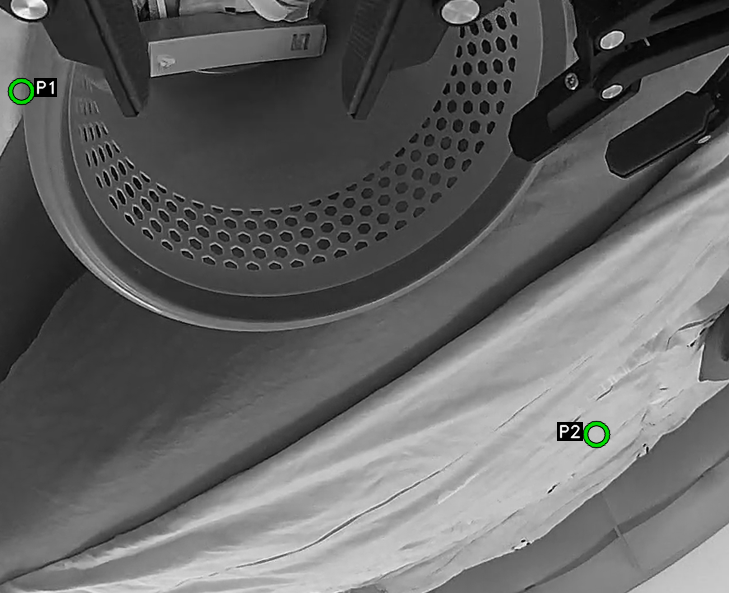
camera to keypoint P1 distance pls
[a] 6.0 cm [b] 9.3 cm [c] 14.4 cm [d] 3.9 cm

c

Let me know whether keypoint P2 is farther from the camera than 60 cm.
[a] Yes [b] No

a

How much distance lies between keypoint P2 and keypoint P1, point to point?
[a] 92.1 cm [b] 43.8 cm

a

